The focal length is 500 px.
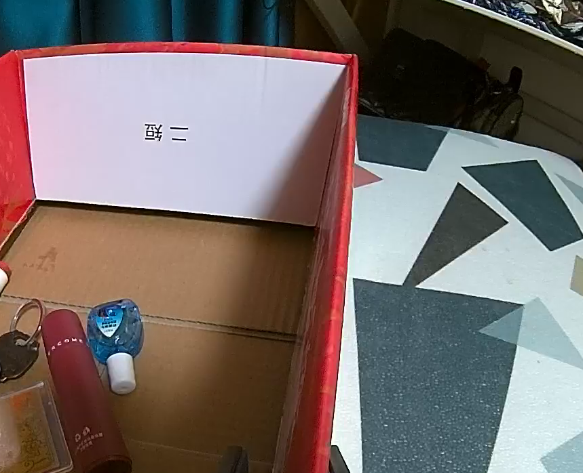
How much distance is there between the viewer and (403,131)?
54.5 centimetres

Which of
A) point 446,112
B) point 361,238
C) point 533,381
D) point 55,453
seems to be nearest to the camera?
point 55,453

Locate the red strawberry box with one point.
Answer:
(331,299)

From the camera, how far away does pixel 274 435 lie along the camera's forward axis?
0.739 feet

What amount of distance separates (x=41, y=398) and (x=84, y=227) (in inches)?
5.60

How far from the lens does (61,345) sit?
0.782 feet

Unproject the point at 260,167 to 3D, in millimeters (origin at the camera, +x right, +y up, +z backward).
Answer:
(-19, 45, -322)

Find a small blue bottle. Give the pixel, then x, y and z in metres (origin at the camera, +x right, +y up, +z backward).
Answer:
(115, 336), at (-0.092, -0.050, -0.249)

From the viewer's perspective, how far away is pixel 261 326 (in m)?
0.278

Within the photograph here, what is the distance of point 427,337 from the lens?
12.04 inches

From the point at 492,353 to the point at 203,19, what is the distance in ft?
1.874

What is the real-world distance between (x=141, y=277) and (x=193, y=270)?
3.3 cm

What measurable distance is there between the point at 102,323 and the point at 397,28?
37.41 inches

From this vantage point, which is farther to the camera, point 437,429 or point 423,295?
point 423,295

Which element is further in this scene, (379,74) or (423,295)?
(379,74)

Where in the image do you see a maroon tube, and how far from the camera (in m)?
(83, 394), 0.218 m

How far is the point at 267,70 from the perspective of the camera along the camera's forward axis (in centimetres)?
28.9

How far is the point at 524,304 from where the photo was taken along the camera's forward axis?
1.120ft

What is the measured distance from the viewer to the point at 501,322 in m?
0.324

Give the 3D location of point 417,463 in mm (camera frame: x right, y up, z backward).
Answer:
(66, -114, -234)
